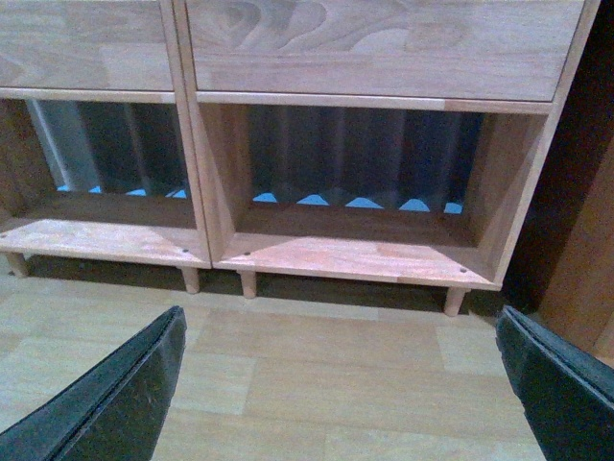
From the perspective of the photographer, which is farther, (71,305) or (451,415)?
(71,305)

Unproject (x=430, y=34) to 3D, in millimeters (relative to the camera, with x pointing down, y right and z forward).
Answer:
(-280, 171, 527)

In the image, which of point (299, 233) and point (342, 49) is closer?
point (342, 49)

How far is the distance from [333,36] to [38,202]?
0.951 metres

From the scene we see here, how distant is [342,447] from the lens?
612 millimetres

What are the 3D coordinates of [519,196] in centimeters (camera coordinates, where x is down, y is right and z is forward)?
(-6.7, 37.0, 66.2)

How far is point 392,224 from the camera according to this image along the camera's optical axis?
0.947 metres

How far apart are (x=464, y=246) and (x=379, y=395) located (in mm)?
400

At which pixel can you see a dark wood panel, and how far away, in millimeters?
(585, 240), 660 millimeters

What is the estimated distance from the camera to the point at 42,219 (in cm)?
98.2

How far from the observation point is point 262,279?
2.965ft

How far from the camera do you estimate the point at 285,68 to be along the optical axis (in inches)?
22.65

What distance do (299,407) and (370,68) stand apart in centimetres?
57.1

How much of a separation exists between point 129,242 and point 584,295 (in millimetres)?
950

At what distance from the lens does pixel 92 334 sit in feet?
2.591

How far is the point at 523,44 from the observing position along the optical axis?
0.522 meters

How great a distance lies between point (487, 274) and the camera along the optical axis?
80.5 centimetres

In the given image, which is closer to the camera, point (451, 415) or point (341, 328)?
point (451, 415)
